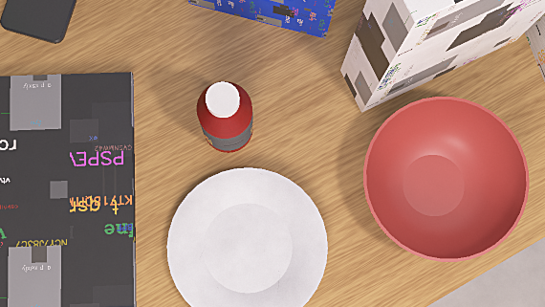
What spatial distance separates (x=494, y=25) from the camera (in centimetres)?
73.9

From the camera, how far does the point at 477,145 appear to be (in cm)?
85.7

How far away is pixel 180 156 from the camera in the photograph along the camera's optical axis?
0.870 m

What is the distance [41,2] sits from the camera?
34.84 inches

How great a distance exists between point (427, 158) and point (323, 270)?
16.2cm

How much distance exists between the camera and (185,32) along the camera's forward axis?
89.1 cm

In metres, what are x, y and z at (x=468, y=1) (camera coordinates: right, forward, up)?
(0.141, 0.593, 0.109)

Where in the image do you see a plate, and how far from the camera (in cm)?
(247, 248), 85.2 cm

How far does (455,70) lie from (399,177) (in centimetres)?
13.4

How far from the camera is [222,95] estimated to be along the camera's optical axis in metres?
0.736

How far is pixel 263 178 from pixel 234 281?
109 millimetres

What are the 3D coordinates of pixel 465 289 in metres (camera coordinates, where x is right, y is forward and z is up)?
(0.382, 1.641, -0.269)

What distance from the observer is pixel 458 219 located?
857mm

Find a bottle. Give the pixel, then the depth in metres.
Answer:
(226, 116), 0.740 metres

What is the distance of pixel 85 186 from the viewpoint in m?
0.852
